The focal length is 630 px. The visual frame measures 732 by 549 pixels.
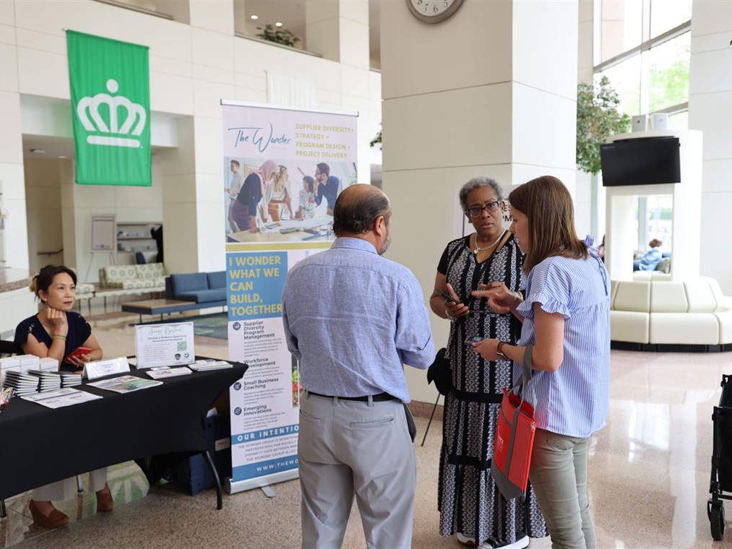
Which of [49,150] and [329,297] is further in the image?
[49,150]

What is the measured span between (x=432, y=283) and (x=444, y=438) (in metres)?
2.13

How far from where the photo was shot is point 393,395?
2076 millimetres

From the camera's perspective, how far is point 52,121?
35.1 feet

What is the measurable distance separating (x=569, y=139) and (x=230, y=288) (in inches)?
124

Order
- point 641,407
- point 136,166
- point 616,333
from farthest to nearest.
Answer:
point 136,166, point 616,333, point 641,407

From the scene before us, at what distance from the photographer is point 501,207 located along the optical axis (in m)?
2.94

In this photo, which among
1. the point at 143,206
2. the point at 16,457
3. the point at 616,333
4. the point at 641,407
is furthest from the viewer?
the point at 143,206

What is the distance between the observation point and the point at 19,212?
33.0 feet

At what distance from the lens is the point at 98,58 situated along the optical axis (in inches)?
423

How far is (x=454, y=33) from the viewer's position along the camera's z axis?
15.7 feet

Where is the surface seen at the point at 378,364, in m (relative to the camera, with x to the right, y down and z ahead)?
(0.04, 0.29, 2.04)

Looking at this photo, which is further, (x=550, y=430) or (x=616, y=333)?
(x=616, y=333)

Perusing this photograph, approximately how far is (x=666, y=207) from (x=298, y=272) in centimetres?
1428

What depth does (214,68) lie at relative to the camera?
41.8ft

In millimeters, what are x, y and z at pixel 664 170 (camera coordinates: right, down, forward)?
(3932, -1367, 8386)

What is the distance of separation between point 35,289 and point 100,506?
49.9 inches

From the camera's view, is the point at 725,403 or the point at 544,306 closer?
the point at 544,306

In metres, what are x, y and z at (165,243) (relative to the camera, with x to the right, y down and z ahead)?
(-4.33, -0.68, 13.50)

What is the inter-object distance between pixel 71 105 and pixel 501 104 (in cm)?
876

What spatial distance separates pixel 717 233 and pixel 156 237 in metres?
12.7

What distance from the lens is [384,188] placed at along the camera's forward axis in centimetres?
503

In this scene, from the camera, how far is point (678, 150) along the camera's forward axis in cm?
831
